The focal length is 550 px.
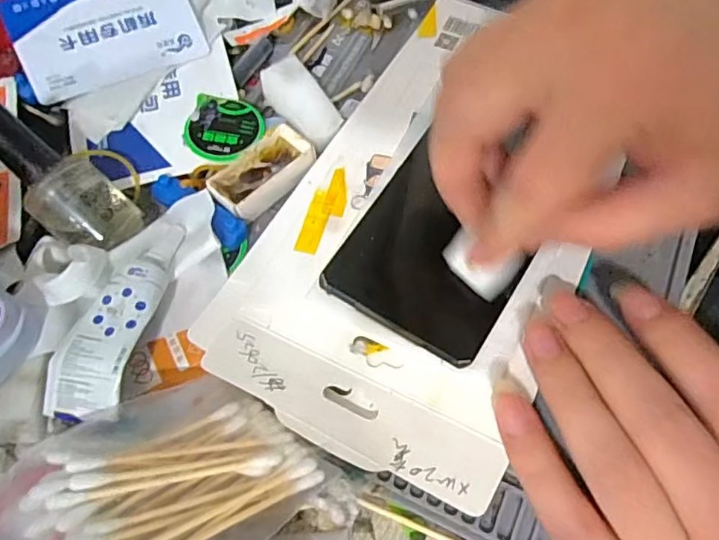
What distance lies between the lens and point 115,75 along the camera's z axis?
0.910 ft

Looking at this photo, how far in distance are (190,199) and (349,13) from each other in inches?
5.83

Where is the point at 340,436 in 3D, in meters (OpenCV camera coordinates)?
(-0.007, 0.059, 0.194)

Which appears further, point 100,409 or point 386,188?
point 386,188

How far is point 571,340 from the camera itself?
189 millimetres

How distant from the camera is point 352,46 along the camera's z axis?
30.5 centimetres

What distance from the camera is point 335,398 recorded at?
207 mm

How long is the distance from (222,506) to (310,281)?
9.2cm

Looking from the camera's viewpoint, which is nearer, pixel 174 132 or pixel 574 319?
pixel 574 319

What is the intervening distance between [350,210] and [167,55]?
131 millimetres

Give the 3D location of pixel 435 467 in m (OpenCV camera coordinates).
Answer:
(0.027, 0.069, 0.191)

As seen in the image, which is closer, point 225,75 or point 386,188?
point 386,188

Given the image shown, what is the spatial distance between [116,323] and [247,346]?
4.9 cm

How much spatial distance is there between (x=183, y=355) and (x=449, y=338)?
0.352 ft

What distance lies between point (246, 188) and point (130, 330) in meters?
0.09

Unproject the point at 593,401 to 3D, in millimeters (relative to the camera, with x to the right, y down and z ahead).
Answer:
(75, 42, 175)

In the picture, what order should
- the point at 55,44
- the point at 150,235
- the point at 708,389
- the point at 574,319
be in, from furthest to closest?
the point at 55,44 → the point at 150,235 → the point at 574,319 → the point at 708,389

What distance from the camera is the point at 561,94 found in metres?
0.15

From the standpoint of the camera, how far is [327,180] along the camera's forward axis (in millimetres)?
253

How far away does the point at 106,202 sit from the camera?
23.2 cm

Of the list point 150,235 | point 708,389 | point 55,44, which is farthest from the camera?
point 55,44

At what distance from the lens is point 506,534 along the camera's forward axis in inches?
7.50

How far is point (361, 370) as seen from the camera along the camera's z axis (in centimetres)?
21.3
